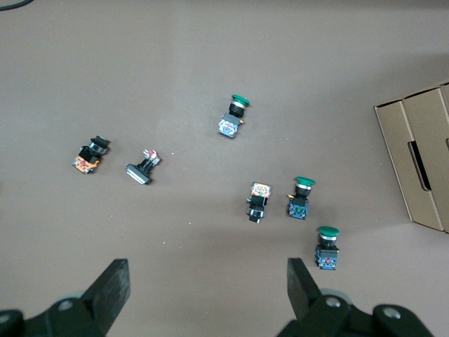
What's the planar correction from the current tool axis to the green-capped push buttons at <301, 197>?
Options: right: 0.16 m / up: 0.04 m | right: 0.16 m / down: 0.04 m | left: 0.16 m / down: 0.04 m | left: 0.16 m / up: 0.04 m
right: 0.16 m / down: 0.04 m
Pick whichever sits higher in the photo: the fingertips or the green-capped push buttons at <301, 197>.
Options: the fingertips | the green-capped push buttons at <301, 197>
the green-capped push buttons at <301, 197>
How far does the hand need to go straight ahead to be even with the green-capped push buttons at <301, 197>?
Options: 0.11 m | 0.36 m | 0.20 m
0.36 m
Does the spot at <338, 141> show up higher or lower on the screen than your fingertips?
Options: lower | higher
higher
